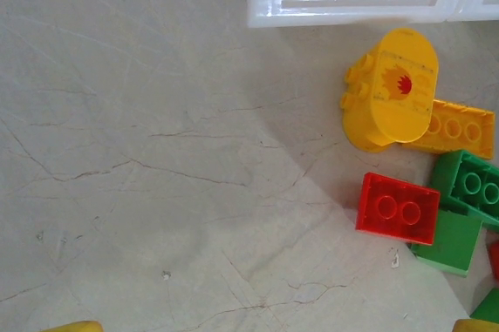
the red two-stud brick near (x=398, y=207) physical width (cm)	3.2
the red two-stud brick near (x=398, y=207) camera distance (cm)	19.2
